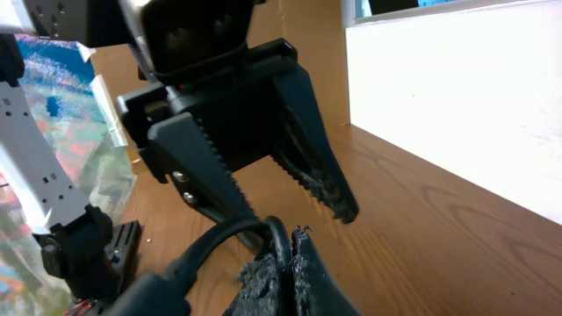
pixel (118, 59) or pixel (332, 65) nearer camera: pixel (118, 59)
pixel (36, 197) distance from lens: 37 cm
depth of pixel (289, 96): 15 cm
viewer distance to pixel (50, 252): 39 cm
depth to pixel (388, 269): 45 cm
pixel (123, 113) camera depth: 13 cm
